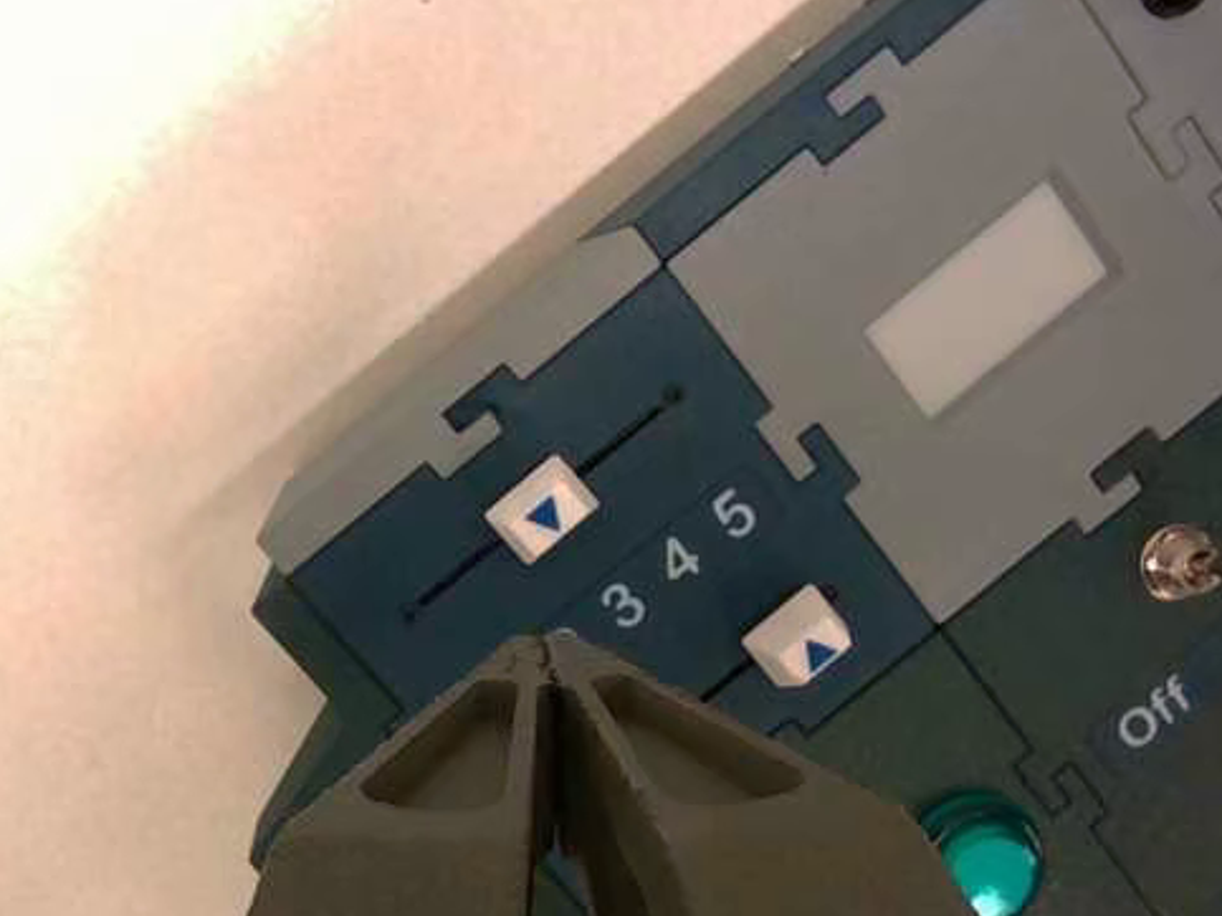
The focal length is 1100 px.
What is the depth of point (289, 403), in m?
0.303
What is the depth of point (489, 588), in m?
0.226
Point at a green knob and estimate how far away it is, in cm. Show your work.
Position in the image: (977, 828)
Edges: (959, 796), (1025, 906)
Apparent size = √((1025 − 959)² + (906 − 796)²) = 128 px
Actual size ≈ 2.7 cm
Depth = focal length × actual size / apparent size = 1100 × 2.7 / 128 = 23.2 cm
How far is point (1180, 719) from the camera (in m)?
0.244
